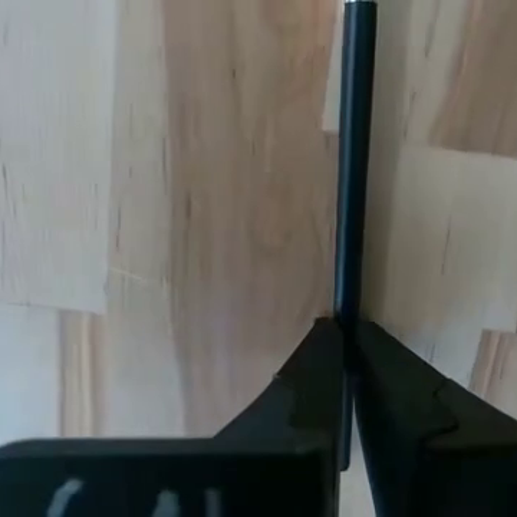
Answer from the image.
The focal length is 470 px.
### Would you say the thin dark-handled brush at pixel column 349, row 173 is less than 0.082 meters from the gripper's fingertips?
Yep

